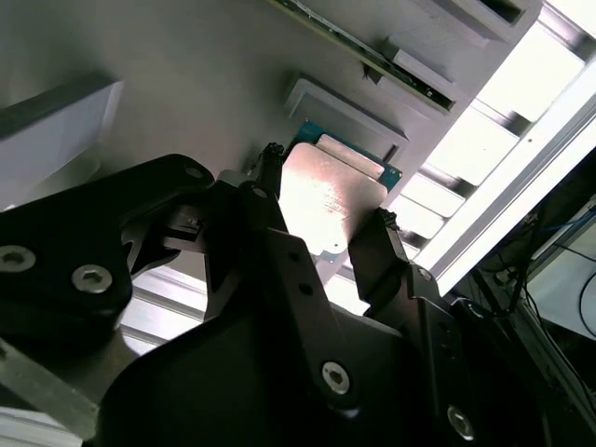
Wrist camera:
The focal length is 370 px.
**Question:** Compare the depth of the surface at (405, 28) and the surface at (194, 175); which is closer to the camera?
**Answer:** the surface at (194, 175)

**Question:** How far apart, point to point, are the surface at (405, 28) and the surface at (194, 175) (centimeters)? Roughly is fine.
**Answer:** about 11 cm

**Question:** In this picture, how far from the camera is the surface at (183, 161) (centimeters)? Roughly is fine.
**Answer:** about 11 cm

